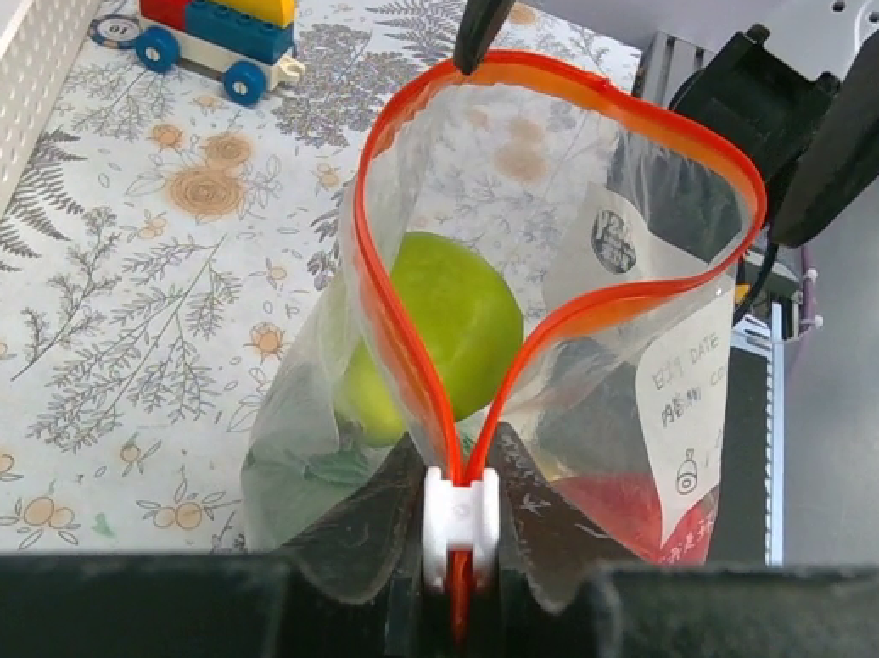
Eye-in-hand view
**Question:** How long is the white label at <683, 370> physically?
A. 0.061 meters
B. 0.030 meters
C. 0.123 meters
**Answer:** A

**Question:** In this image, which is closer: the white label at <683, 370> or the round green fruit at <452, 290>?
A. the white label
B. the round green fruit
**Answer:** A

